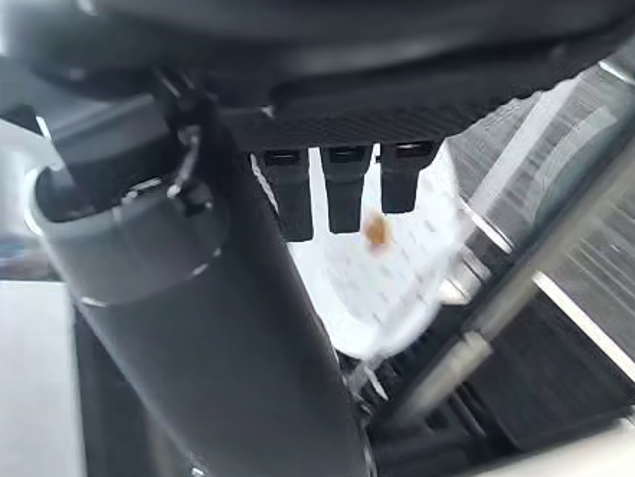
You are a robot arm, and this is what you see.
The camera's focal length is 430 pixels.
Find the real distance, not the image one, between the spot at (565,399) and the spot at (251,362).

~46.2 centimetres

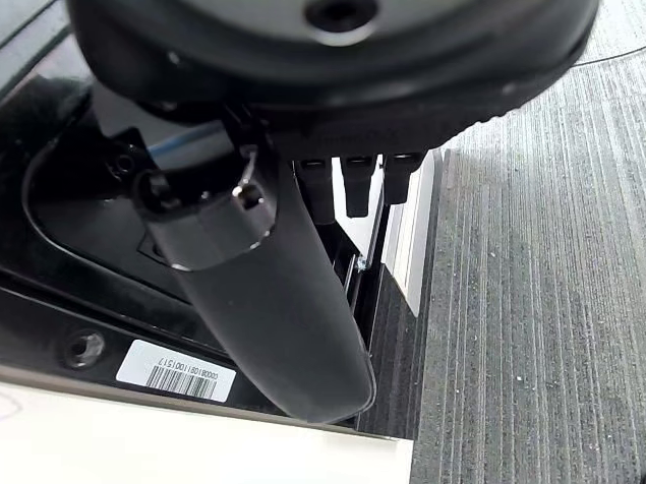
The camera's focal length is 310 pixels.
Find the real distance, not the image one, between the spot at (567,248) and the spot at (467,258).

~18.0 centimetres

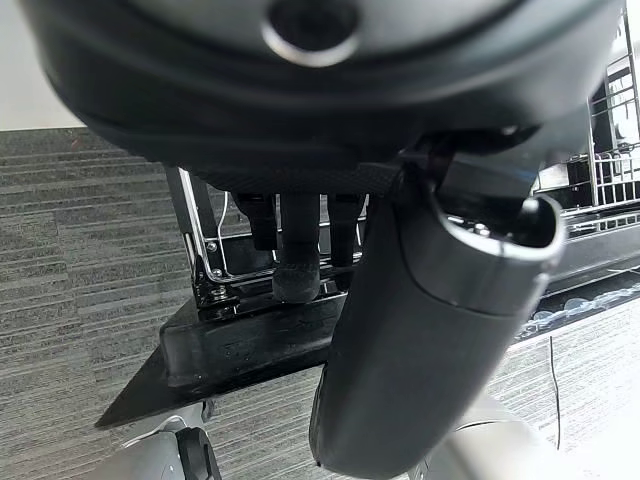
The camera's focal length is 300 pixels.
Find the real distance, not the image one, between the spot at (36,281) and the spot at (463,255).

~74.0 centimetres

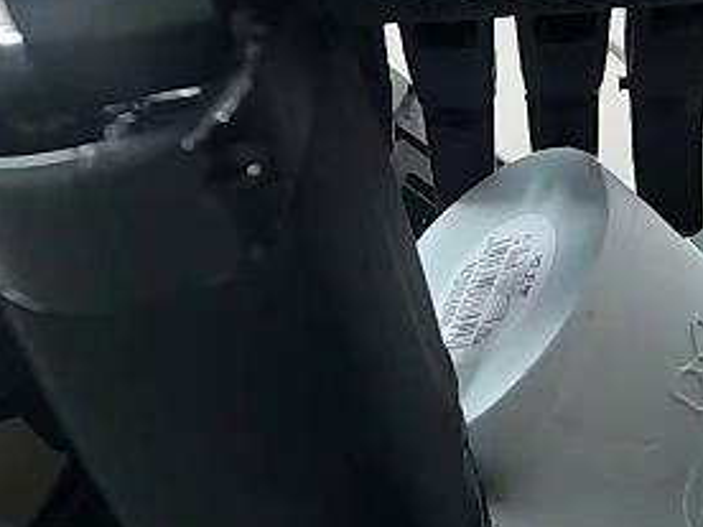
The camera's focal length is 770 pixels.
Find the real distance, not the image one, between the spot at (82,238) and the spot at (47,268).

~0.4 centimetres

